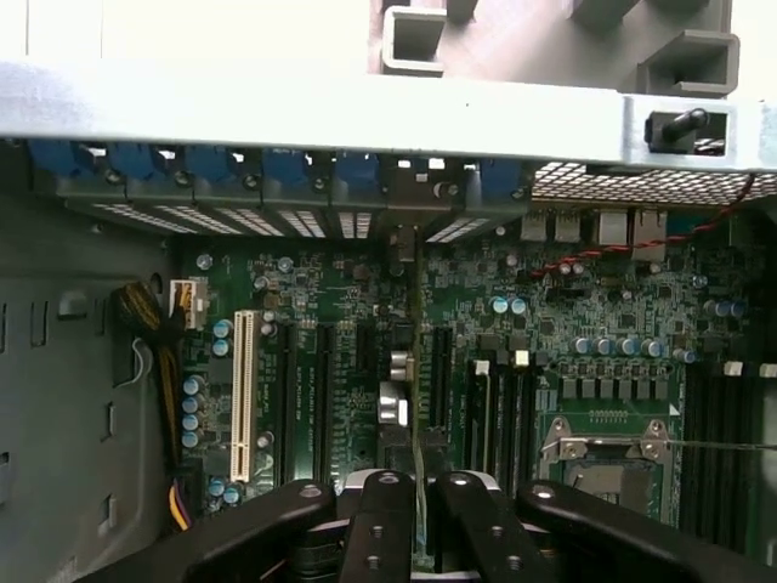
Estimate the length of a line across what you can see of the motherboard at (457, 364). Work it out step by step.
True span ≈ 27.8 cm
Edges: (183, 358), (689, 370)
Span in the image = √((689 − 183)² + (370 − 358)²) = 506 px
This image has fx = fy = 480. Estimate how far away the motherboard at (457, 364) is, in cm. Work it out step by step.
Distance from the camera = focal length × true span / span in the image = 480 × 27.8 / 506 = 26.4 cm
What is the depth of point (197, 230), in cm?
21.9
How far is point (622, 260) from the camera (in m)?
0.26
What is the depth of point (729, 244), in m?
0.24
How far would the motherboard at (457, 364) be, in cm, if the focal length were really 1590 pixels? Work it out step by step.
Distance from the camera = focal length × true span / span in the image = 1590 × 27.8 / 506 = 87.4 cm
